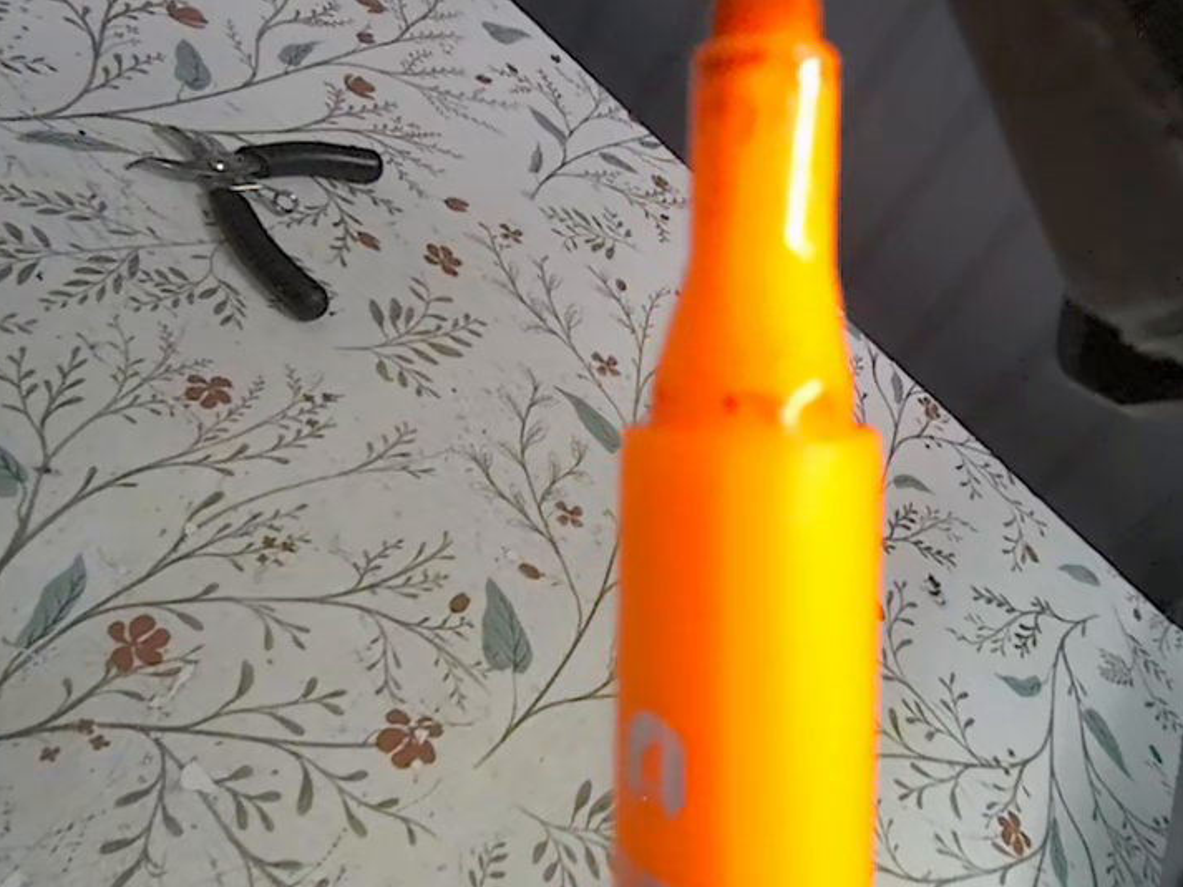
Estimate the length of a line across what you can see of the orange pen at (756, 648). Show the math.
Real span ≈ 1.4 cm
Endpoints: (620, 645), (877, 652)
Span in pixels = √((877 - 620)² + (652 - 645)²) = 257 px
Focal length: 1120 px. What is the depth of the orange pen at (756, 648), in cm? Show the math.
Distance from the camera = focal length × real span / span in pixels = 1120 × 1.4 / 257 = 6.1 cm
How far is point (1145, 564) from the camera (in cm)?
67.2
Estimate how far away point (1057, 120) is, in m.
0.090
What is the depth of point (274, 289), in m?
0.396
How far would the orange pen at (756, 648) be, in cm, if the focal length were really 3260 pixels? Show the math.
Distance from the camera = focal length × real span / span in pixels = 3260 × 1.4 / 257 = 17.8 cm
